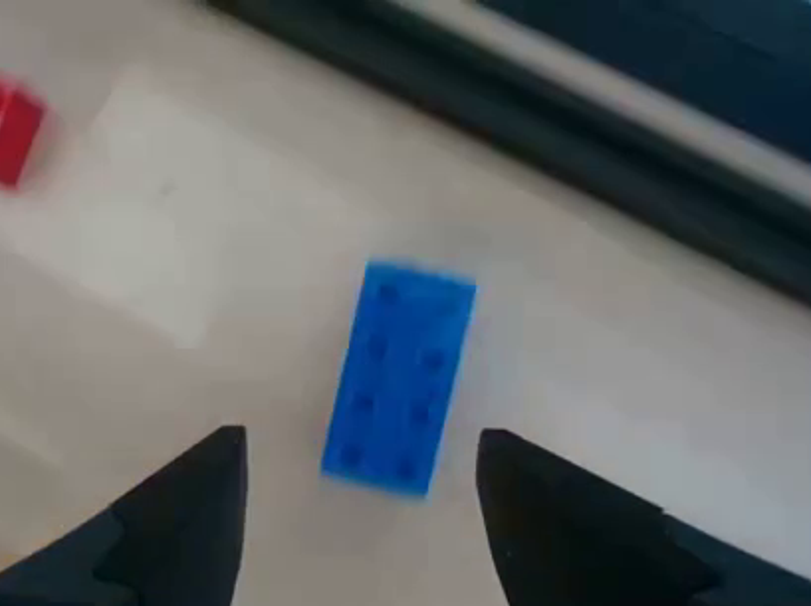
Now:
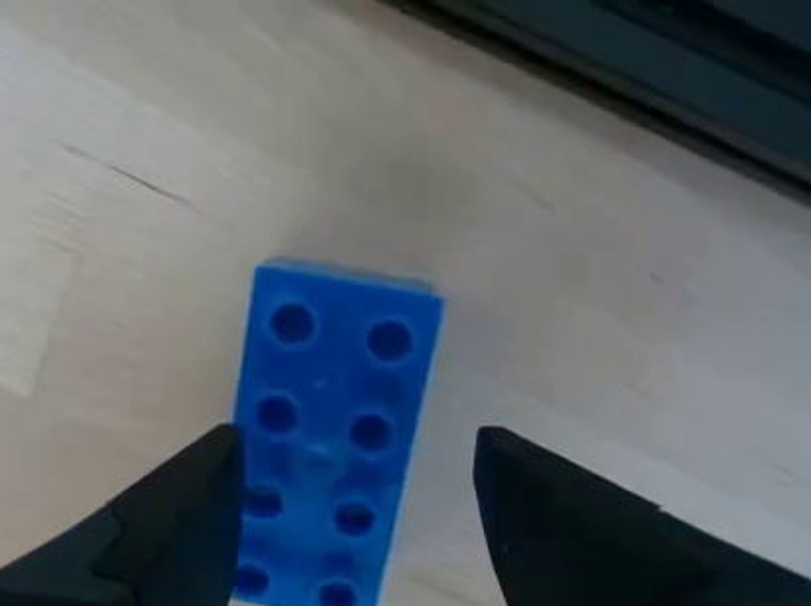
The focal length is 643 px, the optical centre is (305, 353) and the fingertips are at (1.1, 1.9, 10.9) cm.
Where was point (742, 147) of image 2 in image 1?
[660, 222]
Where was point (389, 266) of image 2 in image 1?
[445, 266]
